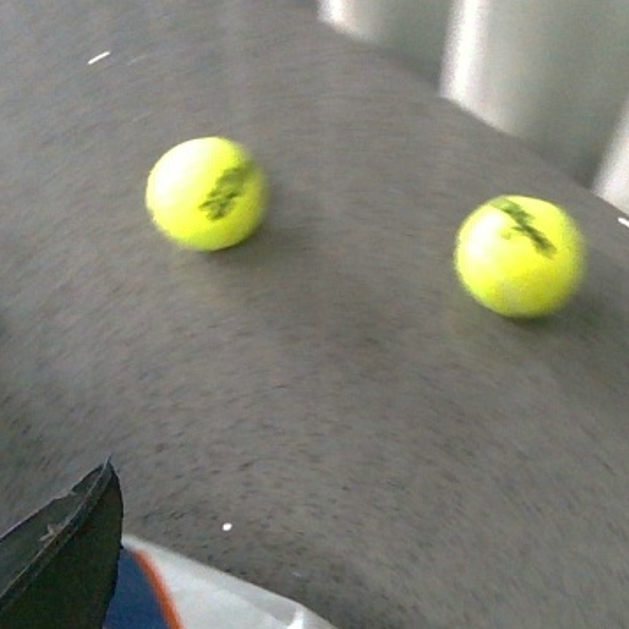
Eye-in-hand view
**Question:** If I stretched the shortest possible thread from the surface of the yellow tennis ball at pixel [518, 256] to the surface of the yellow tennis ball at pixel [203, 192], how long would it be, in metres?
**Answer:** 0.122 meters

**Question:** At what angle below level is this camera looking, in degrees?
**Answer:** 54 degrees

